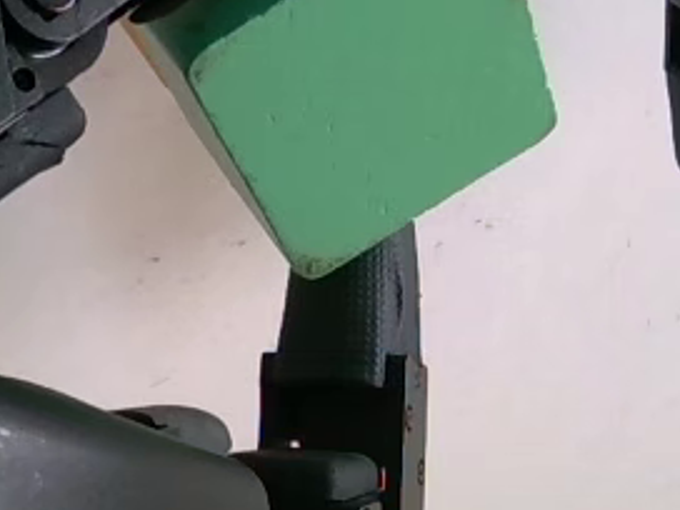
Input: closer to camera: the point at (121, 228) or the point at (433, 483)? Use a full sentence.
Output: Of the point at (121, 228) and the point at (433, 483), nearest the camera position is the point at (121, 228).
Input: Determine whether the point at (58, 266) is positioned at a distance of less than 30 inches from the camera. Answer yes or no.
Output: Yes
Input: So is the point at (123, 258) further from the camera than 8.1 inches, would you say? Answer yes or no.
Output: Yes
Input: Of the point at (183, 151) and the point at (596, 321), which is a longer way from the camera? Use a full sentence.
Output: Given the point at (183, 151) and the point at (596, 321), the farther one from the lens is the point at (596, 321).
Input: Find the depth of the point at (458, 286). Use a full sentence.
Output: From the look of it, the point at (458, 286) is 15.5 inches from the camera.
